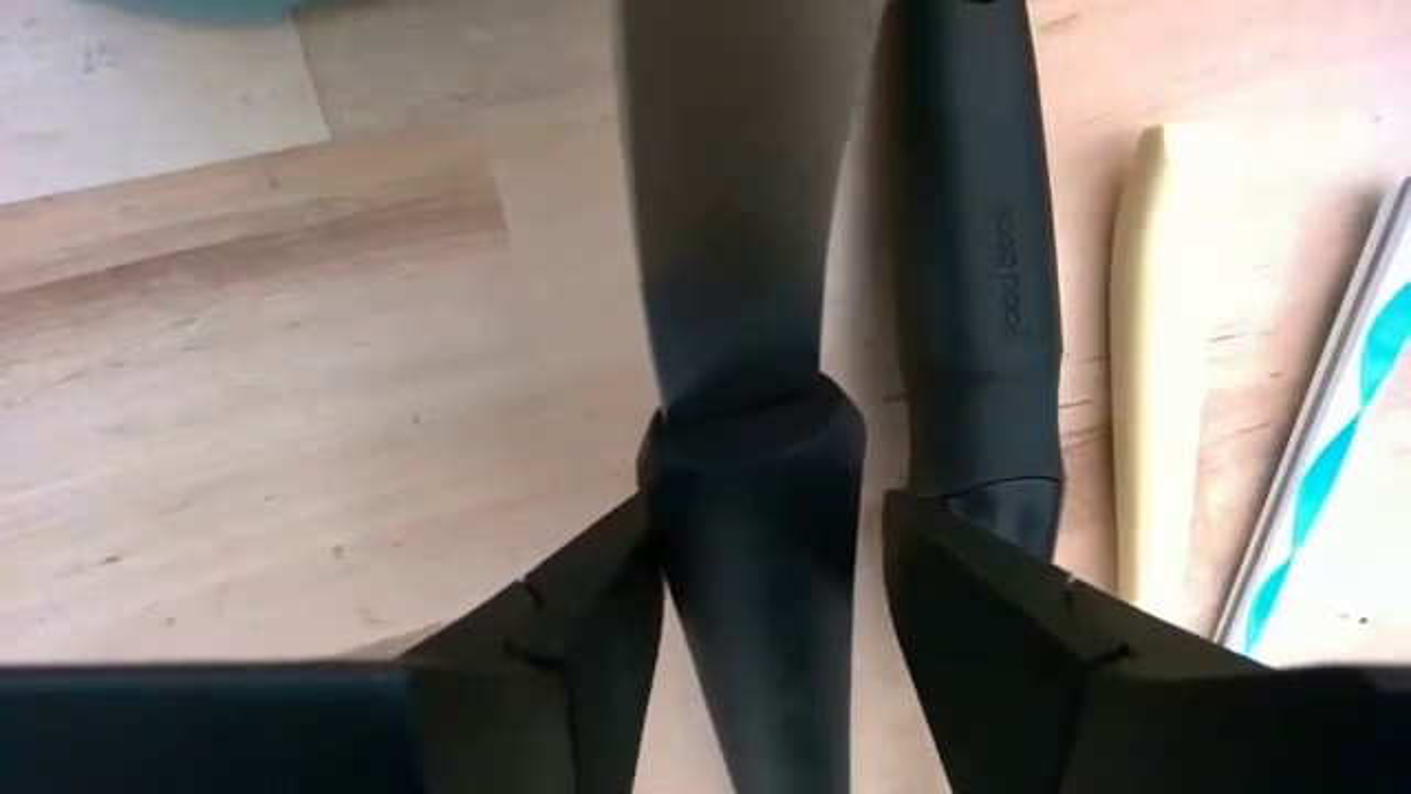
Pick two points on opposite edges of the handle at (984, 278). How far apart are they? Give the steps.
Real span ≈ 2.7 cm
Opposite edges: (897, 280), (1054, 277)
Span in pixels = √((1054 - 897)² + (280 - 277)²) = 157 px
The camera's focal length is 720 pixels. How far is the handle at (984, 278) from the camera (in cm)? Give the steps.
Depth = focal length · real span / span in pixels = 720 · 2.7 / 157 = 12.4 cm
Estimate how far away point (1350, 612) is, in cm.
17.6
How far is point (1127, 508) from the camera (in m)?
0.15
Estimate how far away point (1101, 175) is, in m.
0.15
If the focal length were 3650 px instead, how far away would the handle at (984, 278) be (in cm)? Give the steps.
Depth = focal length · real span / span in pixels = 3650 · 2.7 / 157 = 62.8 cm
